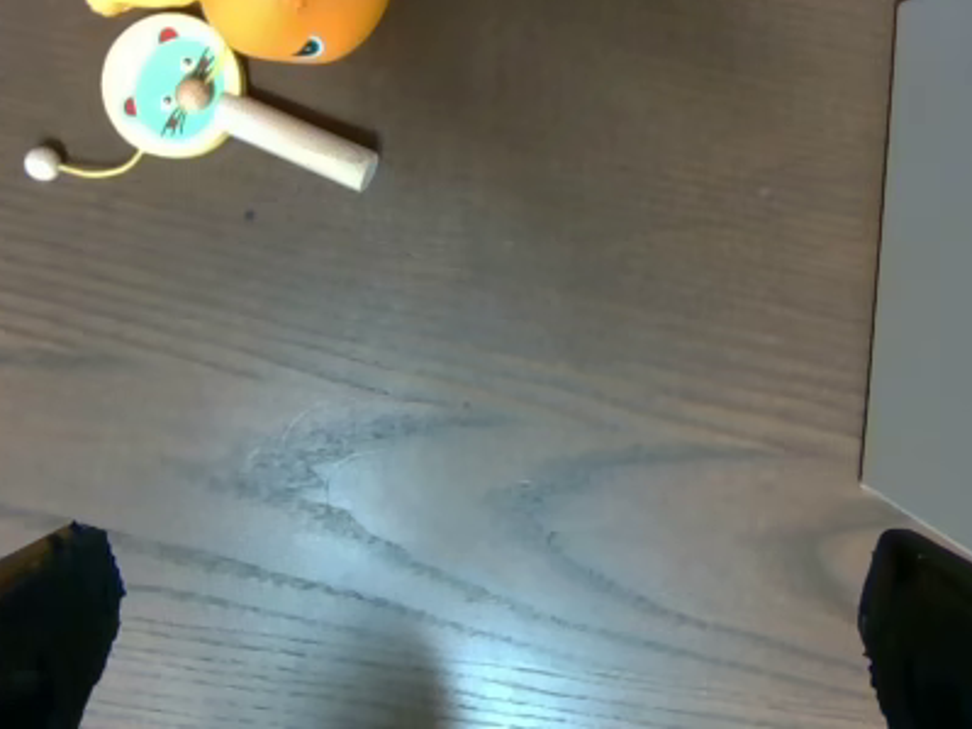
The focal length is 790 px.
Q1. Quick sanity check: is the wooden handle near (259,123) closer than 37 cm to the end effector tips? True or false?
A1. True

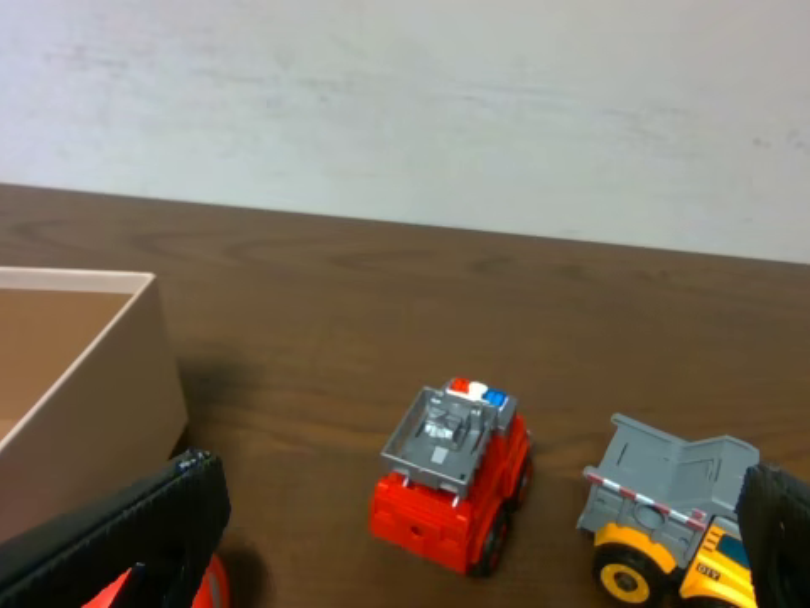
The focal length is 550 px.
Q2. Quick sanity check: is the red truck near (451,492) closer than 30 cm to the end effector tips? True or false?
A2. True

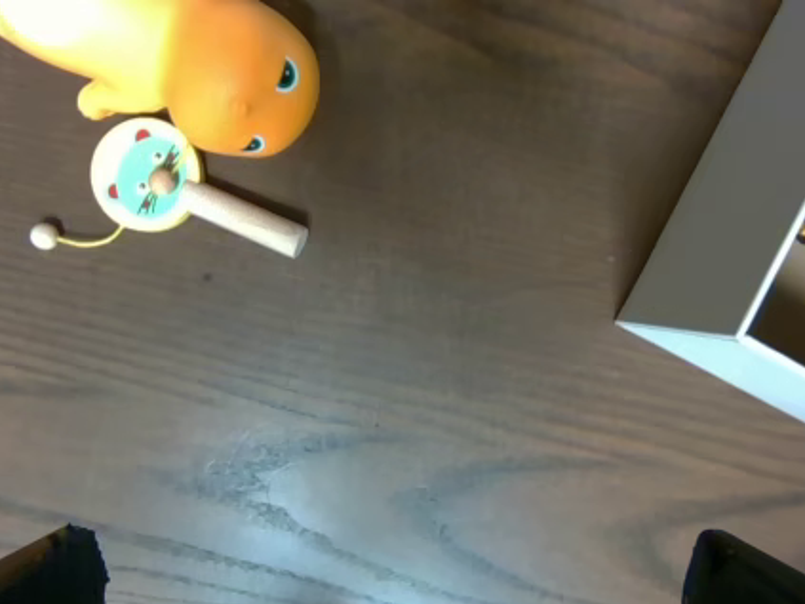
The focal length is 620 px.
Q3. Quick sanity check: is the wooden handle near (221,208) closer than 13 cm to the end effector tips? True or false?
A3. False

